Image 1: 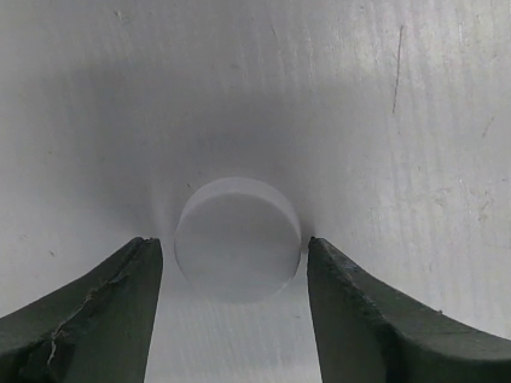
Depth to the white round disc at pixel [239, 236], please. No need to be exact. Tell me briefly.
6 inches or so.

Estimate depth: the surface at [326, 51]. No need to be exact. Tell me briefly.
5 inches.

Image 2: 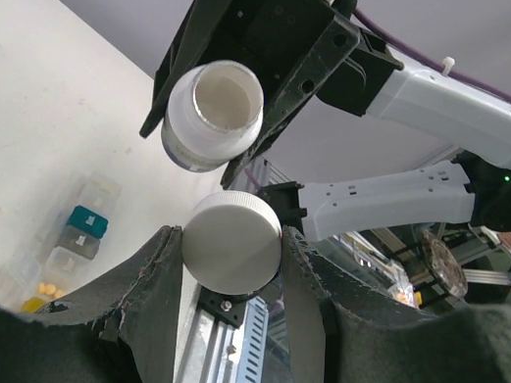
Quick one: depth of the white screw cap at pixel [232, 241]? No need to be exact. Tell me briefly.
Roughly 6 inches.

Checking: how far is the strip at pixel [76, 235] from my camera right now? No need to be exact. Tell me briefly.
15 inches from the camera.

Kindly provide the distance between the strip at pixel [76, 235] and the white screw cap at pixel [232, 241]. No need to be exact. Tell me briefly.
Estimated: 12 inches.

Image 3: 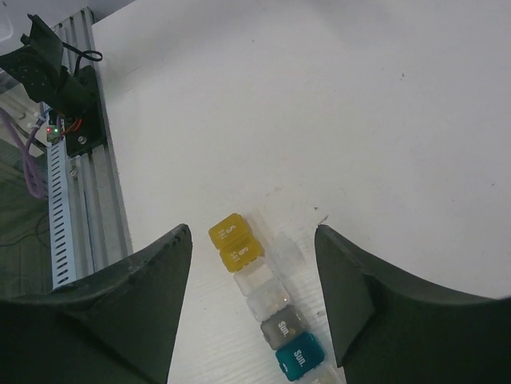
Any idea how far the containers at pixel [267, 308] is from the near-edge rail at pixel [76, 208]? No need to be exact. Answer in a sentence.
That's roughly 13 inches.

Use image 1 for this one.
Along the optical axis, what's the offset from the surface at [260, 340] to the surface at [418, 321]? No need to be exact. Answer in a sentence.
That's about -3 inches.

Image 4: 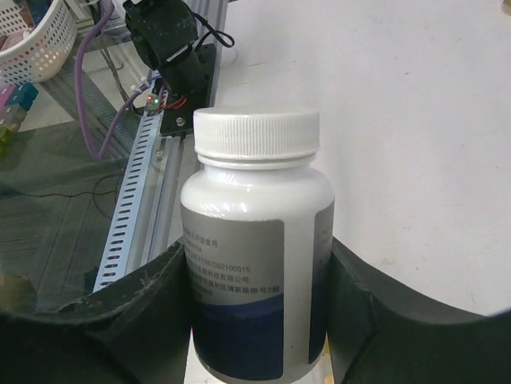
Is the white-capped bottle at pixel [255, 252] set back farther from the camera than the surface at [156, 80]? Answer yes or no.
no

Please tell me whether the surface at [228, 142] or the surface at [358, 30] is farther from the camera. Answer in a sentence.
It's the surface at [358, 30].

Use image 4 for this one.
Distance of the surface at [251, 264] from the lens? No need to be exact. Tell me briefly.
About 4 inches.

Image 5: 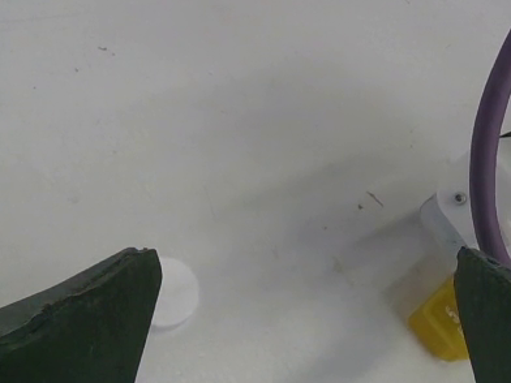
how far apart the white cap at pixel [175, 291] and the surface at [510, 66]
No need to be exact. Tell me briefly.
approx 8 inches

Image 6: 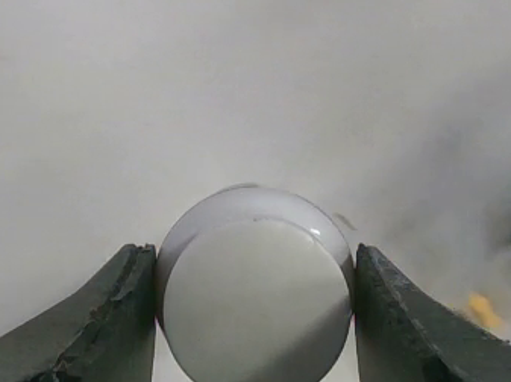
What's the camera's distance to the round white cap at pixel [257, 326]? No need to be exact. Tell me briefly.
Roughly 5 inches from the viewpoint.

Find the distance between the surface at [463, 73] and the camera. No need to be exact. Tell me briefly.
Roughly 15 inches from the viewpoint.

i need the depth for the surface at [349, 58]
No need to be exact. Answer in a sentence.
That's 15 inches.

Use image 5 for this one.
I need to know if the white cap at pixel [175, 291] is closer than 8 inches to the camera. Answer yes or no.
no

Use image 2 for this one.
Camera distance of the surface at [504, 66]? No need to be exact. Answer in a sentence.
The camera is 26 inches from the surface at [504, 66].

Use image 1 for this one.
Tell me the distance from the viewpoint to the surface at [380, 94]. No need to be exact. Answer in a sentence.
The surface at [380, 94] sits about 5 inches away.

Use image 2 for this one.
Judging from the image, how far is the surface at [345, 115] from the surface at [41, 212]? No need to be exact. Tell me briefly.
Roughly 22 inches in a straight line.

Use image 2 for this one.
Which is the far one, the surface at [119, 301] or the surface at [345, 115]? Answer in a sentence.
The surface at [345, 115] is more distant.

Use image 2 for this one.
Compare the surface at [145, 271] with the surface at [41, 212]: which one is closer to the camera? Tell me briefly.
The surface at [145, 271], I think.

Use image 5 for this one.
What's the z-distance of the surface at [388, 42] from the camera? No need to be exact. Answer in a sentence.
The depth is 18 inches.

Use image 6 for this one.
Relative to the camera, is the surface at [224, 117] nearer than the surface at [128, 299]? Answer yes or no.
no

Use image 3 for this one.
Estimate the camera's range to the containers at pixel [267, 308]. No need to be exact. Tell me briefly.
Estimated at 12 inches.

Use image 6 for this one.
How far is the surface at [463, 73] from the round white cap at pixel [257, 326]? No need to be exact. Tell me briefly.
Around 13 inches, point to point.

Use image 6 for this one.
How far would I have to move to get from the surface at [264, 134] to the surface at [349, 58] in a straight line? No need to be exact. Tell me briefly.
~3 inches

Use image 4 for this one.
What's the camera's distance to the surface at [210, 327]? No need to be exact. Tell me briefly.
About 4 inches.

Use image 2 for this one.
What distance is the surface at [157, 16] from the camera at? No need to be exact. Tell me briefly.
26 inches from the camera.

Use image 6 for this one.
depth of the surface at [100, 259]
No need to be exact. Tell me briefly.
Somewhere near 12 inches.

